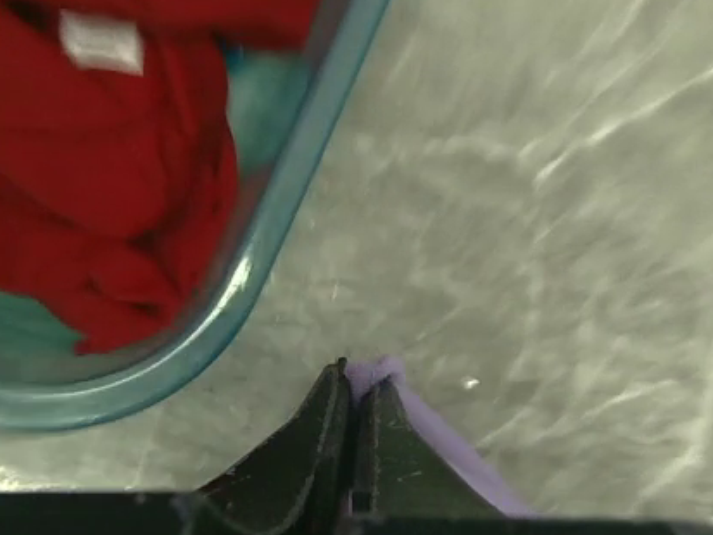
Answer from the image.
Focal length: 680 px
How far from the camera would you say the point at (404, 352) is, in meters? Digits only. 0.336
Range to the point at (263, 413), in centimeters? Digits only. 31.9
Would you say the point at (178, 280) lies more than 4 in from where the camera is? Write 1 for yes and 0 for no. 1
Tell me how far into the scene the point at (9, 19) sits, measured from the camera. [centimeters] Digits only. 23.5
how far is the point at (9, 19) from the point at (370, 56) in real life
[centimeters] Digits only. 16.3
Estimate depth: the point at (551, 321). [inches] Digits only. 13.9
